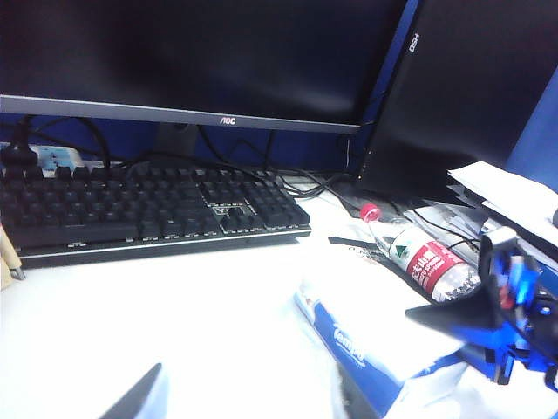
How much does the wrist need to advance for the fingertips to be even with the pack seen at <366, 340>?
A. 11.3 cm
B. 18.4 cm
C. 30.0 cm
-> B
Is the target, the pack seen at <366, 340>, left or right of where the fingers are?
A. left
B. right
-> B
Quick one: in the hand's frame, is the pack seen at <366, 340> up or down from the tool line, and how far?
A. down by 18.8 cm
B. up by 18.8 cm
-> A
